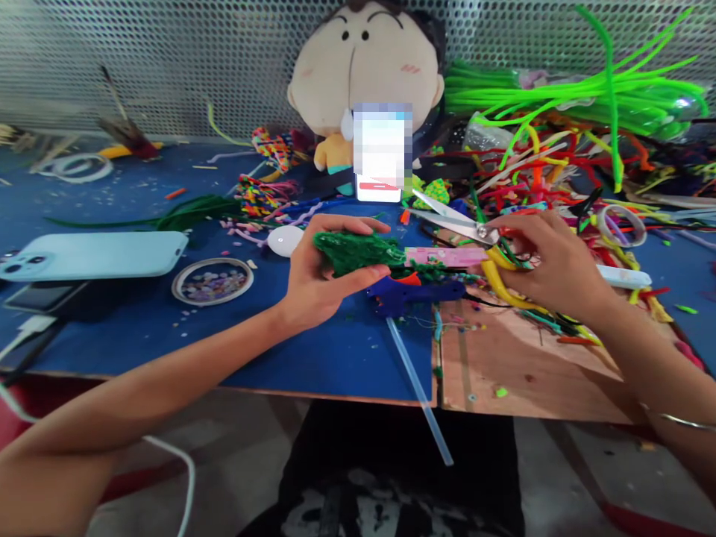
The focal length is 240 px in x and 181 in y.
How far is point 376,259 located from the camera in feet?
0.527

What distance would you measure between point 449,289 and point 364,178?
0.273 meters

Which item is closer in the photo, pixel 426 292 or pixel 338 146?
pixel 426 292

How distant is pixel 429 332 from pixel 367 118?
0.367 meters

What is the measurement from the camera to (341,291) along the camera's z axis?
0.165 metres

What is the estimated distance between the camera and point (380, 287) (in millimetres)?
271

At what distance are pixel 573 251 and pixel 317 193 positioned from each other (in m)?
0.400

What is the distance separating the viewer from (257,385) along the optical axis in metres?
0.238

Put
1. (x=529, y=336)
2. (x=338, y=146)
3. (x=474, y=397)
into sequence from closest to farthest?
1. (x=474, y=397)
2. (x=529, y=336)
3. (x=338, y=146)

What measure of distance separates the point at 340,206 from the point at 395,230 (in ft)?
0.360

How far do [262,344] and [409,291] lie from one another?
15.4 centimetres

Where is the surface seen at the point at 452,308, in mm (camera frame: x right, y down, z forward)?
(112, 64, 271)

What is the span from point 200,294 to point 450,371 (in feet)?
1.013

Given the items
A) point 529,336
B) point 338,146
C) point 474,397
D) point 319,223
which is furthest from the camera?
point 338,146

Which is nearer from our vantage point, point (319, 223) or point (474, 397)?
point (319, 223)

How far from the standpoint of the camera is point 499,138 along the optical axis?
0.350 metres

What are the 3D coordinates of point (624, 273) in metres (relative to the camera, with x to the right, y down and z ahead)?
(0.331, 0.008, 0.262)

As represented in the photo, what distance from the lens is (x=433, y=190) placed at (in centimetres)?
35.6

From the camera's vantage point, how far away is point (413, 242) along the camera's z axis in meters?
0.341

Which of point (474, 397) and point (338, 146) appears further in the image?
point (338, 146)

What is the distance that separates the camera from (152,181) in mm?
513

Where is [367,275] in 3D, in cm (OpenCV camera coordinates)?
(0.7, 0.6, 16.4)

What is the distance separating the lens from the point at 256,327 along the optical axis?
20.0 cm
